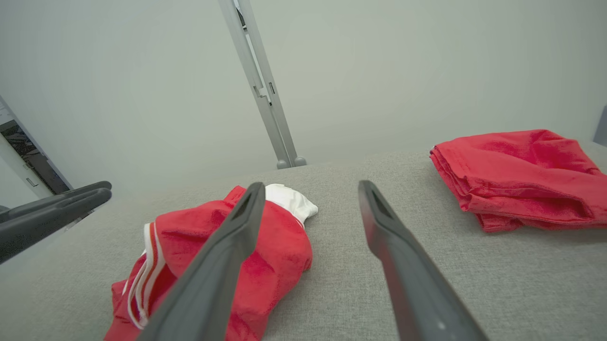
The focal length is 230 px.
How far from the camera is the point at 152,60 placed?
72.9 cm

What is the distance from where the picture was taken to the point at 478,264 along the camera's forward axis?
8.11 inches

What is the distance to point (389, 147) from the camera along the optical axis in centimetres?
75.8

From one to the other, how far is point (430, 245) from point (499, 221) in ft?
0.214

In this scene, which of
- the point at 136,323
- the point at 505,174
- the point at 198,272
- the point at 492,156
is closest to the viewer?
the point at 198,272

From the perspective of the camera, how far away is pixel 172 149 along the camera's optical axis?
2.912 ft

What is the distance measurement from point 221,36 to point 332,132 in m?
0.438

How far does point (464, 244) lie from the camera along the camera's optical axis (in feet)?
0.742

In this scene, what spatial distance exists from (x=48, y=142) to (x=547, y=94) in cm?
180.5

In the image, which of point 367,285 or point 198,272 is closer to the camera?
point 198,272

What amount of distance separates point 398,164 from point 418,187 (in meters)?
0.080

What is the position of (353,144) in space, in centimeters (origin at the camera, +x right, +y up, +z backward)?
(16.6, 8.3, -77.5)

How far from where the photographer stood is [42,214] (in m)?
0.185

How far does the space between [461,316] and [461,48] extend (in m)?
0.750

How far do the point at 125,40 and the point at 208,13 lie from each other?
299 millimetres

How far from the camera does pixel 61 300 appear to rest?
1.010ft

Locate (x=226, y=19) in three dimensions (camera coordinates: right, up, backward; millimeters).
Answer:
(-215, 420, -644)

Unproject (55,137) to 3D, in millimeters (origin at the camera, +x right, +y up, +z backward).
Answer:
(-1032, 135, -929)

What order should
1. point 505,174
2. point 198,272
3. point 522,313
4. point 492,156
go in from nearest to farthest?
point 198,272, point 522,313, point 505,174, point 492,156

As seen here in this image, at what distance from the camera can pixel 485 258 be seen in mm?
209

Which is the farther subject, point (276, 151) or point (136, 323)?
point (276, 151)

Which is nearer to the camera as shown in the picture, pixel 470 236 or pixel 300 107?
pixel 470 236

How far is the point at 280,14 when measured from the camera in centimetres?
62.2
